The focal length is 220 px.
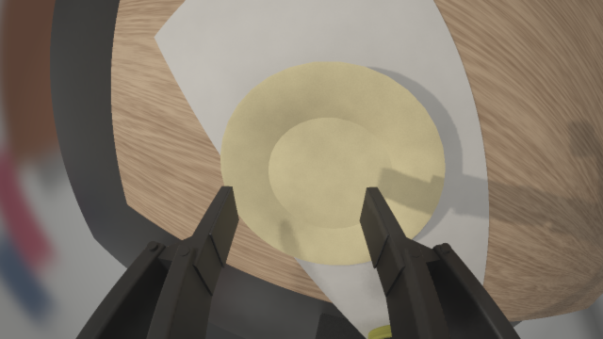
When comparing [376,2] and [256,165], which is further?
[256,165]

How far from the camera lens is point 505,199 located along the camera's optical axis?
135mm

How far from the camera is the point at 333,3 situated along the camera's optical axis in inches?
4.26

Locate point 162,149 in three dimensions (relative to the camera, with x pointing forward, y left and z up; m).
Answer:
(0.195, 0.146, 0.021)

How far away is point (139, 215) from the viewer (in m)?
2.006

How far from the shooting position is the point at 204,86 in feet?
0.500

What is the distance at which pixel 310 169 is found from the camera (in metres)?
0.161

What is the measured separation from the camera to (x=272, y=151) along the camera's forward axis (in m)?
0.161

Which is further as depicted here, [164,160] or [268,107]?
[164,160]

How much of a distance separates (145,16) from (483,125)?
1.007ft

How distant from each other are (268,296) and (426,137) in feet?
7.921

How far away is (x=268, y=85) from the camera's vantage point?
0.420ft

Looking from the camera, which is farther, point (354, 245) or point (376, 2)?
point (354, 245)

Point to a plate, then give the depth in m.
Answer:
(330,158), 0.153 m

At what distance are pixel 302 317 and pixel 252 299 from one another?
62.9 cm

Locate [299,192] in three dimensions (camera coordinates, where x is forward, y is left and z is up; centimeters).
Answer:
(17.2, 0.2, -1.8)

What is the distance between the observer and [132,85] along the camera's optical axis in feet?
0.552

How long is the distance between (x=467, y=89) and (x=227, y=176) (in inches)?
7.58
